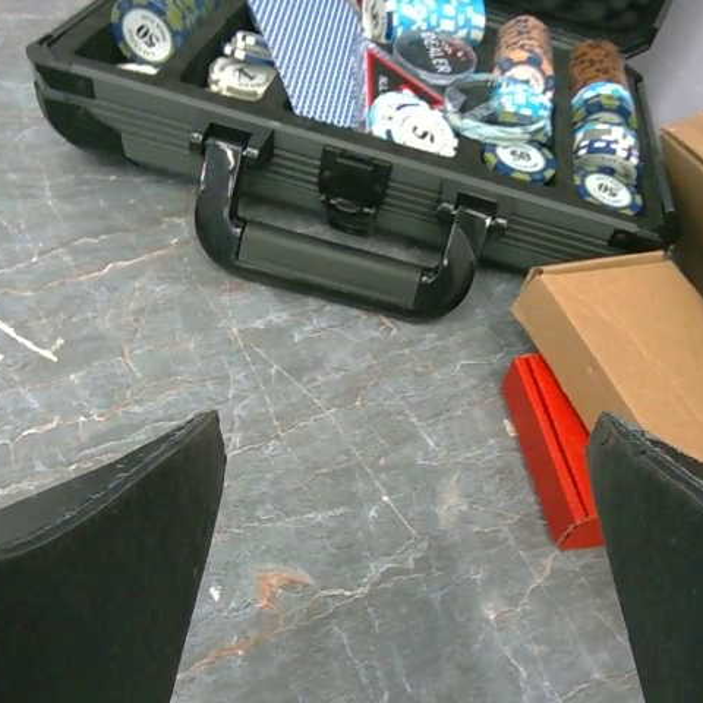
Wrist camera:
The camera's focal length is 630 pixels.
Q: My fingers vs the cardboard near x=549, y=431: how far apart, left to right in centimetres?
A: right 5.9
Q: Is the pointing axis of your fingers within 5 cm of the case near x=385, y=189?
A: no
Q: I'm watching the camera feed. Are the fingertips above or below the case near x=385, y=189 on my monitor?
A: below
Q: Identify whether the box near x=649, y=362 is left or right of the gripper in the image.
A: right
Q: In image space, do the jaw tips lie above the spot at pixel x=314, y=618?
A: yes
